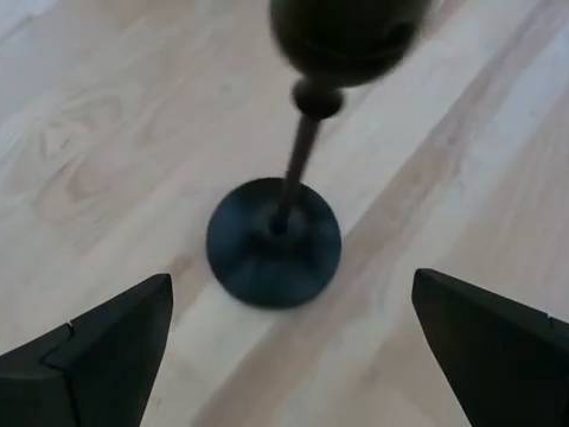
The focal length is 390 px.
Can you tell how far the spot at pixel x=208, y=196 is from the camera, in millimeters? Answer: About 203 millimeters.
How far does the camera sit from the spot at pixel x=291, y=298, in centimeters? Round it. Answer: About 18 centimeters.
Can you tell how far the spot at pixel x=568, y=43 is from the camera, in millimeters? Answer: About 252 millimeters.
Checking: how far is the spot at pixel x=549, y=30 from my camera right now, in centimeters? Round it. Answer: About 25 centimeters.
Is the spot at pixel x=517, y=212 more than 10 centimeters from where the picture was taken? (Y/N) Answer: Y.
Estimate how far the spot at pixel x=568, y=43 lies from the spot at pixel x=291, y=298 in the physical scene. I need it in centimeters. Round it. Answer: About 24 centimeters.
